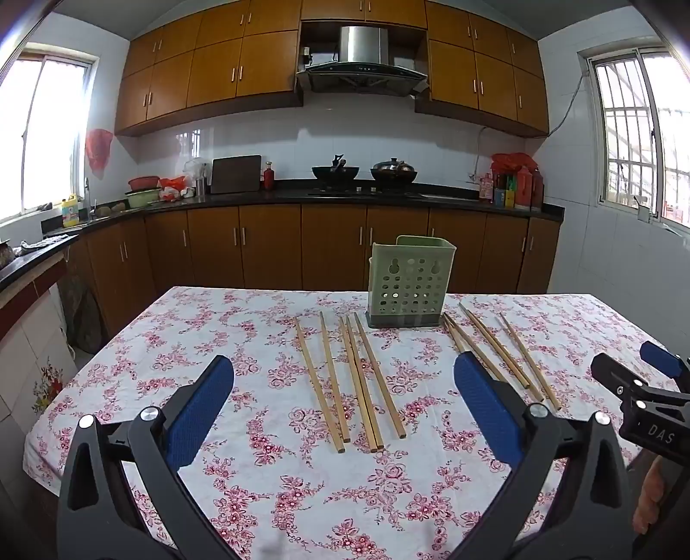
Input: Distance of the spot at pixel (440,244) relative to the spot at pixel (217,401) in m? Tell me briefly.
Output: ~0.42 meters
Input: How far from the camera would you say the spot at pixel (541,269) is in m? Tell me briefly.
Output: Roughly 1.64 meters.
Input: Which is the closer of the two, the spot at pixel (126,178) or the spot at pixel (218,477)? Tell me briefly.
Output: Looks like the spot at pixel (218,477).
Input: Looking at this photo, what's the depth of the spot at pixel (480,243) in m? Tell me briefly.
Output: I'd estimate 1.56 meters.
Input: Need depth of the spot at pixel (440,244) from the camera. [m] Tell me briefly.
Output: The spot at pixel (440,244) sits about 0.43 meters away.
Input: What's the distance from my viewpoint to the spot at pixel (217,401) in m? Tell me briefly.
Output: Roughly 0.09 meters from the viewpoint.
